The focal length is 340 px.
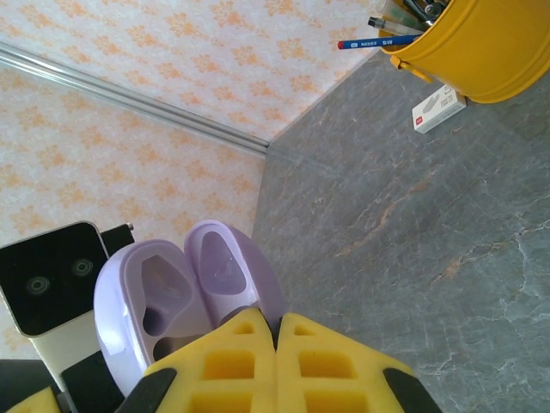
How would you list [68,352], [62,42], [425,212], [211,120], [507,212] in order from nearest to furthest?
[68,352] → [507,212] → [425,212] → [62,42] → [211,120]

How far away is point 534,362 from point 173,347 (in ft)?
0.853

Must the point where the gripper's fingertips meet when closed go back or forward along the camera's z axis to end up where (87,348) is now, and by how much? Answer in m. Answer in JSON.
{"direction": "forward", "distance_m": 0.058}

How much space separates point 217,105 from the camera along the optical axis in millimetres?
807

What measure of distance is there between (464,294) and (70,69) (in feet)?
2.863

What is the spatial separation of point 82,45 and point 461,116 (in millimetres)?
714

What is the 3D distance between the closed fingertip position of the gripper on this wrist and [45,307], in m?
0.112

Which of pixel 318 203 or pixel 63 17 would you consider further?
pixel 63 17

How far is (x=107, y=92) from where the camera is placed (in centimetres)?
78.7

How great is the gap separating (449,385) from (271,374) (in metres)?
0.286

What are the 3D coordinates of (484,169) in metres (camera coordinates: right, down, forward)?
(0.186, -0.031, 0.301)

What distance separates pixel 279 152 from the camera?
0.788 meters

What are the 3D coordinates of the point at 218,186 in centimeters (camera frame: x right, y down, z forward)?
(-15.7, -4.6, 88.2)

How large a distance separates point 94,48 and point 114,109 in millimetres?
154

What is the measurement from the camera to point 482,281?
275mm

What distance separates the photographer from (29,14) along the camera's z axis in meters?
0.619

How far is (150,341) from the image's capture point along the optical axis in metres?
0.078

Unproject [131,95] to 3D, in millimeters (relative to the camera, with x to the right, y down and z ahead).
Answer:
(-354, -260, 805)

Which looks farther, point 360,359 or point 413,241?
point 413,241

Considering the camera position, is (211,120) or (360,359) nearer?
(360,359)

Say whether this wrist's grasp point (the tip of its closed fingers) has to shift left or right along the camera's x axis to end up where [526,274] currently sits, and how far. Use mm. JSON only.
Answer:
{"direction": "right", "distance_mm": 184}

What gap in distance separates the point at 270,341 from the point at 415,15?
1.058 ft

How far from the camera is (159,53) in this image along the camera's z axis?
66.7 centimetres

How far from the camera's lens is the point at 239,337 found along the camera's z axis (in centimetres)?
7.5

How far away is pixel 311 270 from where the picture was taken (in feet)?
1.717

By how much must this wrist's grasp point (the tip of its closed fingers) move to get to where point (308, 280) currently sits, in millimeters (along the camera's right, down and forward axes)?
(47, 83, 428)

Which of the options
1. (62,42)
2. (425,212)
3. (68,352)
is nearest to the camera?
(68,352)
